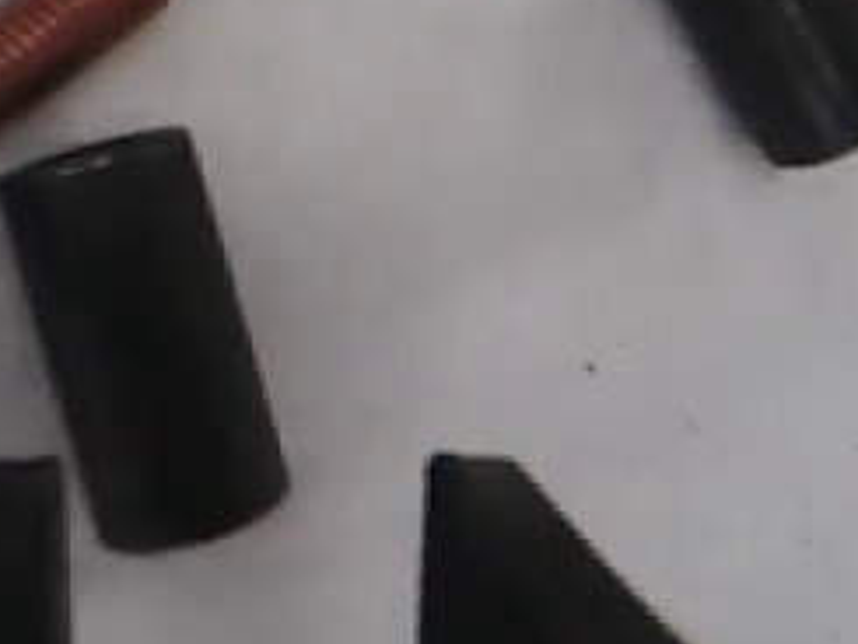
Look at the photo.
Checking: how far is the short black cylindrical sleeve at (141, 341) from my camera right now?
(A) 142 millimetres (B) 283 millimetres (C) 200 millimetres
(A)

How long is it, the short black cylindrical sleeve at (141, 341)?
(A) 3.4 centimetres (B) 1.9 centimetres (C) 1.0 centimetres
(A)

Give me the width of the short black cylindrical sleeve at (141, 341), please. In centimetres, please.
1.7 centimetres

